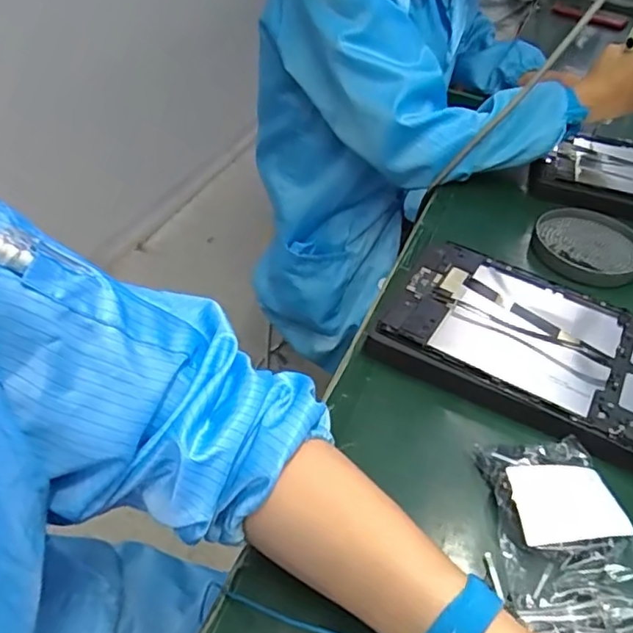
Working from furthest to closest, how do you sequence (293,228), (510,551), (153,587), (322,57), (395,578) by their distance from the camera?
1. (293,228)
2. (322,57)
3. (153,587)
4. (510,551)
5. (395,578)

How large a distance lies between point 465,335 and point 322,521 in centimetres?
24.5

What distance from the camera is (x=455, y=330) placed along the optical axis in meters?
0.505

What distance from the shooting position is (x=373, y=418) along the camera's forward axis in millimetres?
454

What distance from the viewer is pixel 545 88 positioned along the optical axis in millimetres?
644

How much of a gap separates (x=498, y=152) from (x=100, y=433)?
21.92 inches

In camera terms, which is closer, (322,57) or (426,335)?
(426,335)

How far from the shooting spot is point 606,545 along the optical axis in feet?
1.169

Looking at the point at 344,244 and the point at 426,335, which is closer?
the point at 426,335

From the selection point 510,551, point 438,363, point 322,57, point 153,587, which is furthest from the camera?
point 322,57

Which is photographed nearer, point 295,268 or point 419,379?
point 419,379

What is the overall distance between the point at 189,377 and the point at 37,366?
8.5cm

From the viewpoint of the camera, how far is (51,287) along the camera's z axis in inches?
10.16

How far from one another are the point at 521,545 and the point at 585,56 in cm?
119.9

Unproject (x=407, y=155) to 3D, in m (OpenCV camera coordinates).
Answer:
(0.107, -0.191, 0.671)

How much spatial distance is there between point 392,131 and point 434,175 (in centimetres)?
8.0

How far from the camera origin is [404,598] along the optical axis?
0.285 metres

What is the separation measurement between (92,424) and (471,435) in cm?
28.3

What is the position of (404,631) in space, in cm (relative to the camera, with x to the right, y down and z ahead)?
(4.3, 15.0, 28.7)

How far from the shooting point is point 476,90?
0.894 metres

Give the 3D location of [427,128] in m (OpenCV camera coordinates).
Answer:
(0.130, -0.219, 0.658)

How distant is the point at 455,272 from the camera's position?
0.542 metres

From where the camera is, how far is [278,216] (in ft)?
2.804
